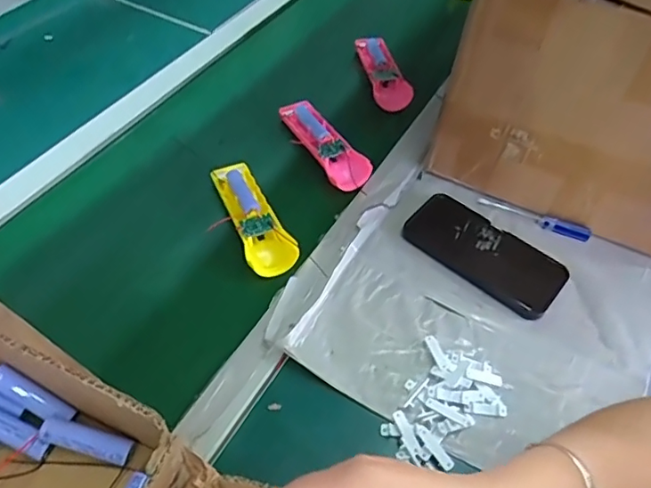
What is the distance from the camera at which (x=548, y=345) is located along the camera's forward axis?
0.523 m

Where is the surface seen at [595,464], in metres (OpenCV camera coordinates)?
(0.154, 0.126, 0.318)

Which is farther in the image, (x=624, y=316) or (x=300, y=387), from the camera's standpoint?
(x=624, y=316)

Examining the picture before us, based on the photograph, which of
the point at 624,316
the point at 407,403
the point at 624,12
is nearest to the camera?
the point at 624,12

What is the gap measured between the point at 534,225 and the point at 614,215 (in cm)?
7.7

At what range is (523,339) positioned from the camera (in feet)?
1.726

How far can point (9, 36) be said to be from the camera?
0.773 meters

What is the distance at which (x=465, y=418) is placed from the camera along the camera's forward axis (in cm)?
46.9

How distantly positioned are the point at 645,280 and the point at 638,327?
0.187 feet

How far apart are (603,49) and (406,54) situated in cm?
67.9

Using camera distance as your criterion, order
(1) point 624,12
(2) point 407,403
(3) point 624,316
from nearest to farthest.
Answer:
1. (1) point 624,12
2. (2) point 407,403
3. (3) point 624,316

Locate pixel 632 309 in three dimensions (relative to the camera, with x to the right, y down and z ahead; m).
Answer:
(0.304, 0.065, 0.550)

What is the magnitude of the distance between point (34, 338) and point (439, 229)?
0.401m

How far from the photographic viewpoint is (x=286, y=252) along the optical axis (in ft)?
1.818

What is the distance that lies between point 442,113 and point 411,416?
31.8 cm

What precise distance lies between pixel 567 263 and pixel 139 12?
68.5 centimetres

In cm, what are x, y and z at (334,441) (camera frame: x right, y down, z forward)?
(0.7, 16.5, 46.4)

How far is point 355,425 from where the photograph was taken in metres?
0.471

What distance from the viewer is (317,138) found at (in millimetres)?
650

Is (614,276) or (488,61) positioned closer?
(488,61)

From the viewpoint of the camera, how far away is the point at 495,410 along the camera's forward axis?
0.481m

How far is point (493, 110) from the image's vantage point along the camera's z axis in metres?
0.543

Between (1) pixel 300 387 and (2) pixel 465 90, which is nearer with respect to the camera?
(1) pixel 300 387
